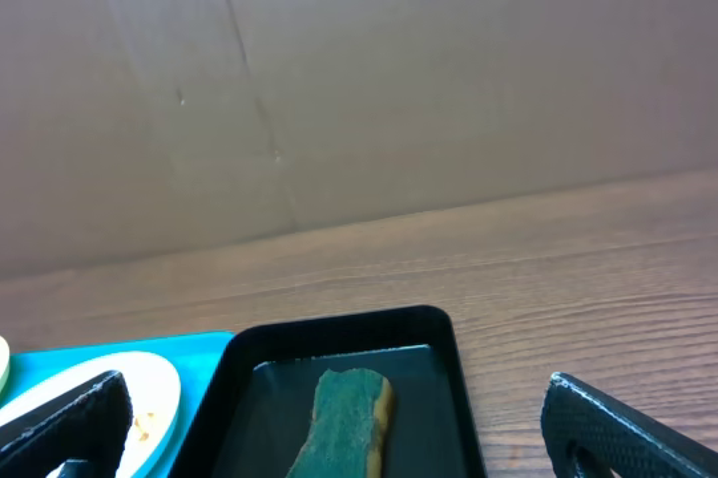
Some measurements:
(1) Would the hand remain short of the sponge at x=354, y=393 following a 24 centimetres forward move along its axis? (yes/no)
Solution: no
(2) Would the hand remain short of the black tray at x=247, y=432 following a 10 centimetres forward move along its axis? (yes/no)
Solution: yes
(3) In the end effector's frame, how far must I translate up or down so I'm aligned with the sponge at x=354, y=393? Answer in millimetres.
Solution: down: 153 millimetres
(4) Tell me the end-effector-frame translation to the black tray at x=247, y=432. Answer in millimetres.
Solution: left: 65 millimetres / down: 195 millimetres / forward: 160 millimetres
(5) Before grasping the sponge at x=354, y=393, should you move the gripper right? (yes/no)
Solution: yes
